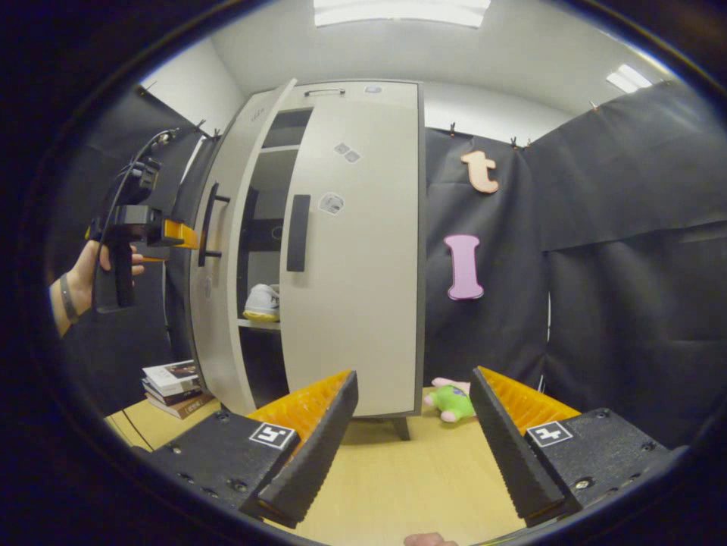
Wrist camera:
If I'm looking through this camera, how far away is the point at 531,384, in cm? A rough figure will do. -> The point at 531,384 lies at roughly 94 centimetres from the camera.
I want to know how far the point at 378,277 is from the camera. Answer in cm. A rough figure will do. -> Relative to the camera, the point at 378,277 sits at a depth of 45 centimetres.
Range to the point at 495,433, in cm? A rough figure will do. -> The camera sees the point at 495,433 at a depth of 8 centimetres.
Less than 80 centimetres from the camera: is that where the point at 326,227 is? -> Yes.
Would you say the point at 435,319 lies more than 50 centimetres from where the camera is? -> Yes.
